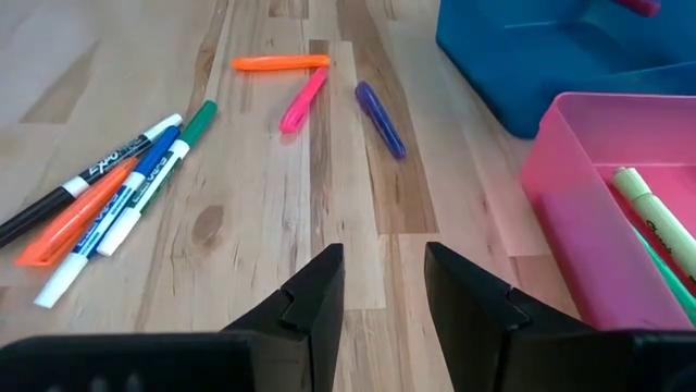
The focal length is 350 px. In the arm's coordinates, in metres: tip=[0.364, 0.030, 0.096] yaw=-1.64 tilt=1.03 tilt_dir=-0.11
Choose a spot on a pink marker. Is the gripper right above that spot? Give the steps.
Pink marker: at (296, 114)
Where the gripper would land: (362, 350)
Error right in the picture ≈ -0.052 m
Error up in the picture ≈ 0.174 m
Picture right, in the arm's axes = (cos(yaw), sin(yaw)) = (cos(-1.64), sin(-1.64)) = (-0.069, -0.998)
Picture up, in the arm's axes = (-sin(yaw), cos(yaw)) = (0.998, -0.069)
Move = error right · picture right + error up · picture up = -0.052 · (-0.069, -0.998) + 0.174 · (0.998, -0.069) = (0.177, 0.040) m
Goal = tip + move = (0.364, 0.030) + (0.177, 0.040) = (0.541, 0.070) m
Distance to move = √(0.177² + 0.040²) = 0.181 m
Lined up (within 0.02 m)? 0.181 ≥ 0.02, so no
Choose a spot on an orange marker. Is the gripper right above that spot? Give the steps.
Orange marker: at (71, 222)
Where the gripper would land: (362, 350)
Error right in the picture ≈ -0.175 m
Error up in the picture ≈ 0.063 m
Picture right, in the arm's axes = (cos(yaw), sin(yaw)) = (cos(-1.64), sin(-1.64)) = (-0.069, -0.998)
Picture up, in the arm's axes = (-sin(yaw), cos(yaw)) = (0.998, -0.069)
Move = error right · picture right + error up · picture up = -0.175 · (-0.069, -0.998) + 0.063 · (0.998, -0.069) = (0.075, 0.170) m
Goal = tip + move = (0.364, 0.030) + (0.075, 0.170) = (0.439, 0.200) m
Distance to move = √(0.075² + 0.170²) = 0.186 m
Lined up (within 0.02 m)? 0.186 ≥ 0.02, so no
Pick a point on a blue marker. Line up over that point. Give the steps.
Blue marker: at (66, 273)
Where the gripper would land: (362, 350)
Error right in the picture ≈ -0.164 m
Error up in the picture ≈ 0.032 m
Picture right, in the arm's axes = (cos(yaw), sin(yaw)) = (cos(-1.64), sin(-1.64)) = (-0.069, -0.998)
Picture up, in the arm's axes = (-sin(yaw), cos(yaw)) = (0.998, -0.069)
Move = error right · picture right + error up · picture up = -0.164 · (-0.069, -0.998) + 0.032 · (0.998, -0.069) = (0.043, 0.161) m
Goal = tip + move = (0.364, 0.030) + (0.043, 0.161) = (0.407, 0.191) m
Distance to move = √(0.043² + 0.161²) = 0.167 m
Lined up before the move (within 0.02 m)? 0.167 ≥ 0.02, so no
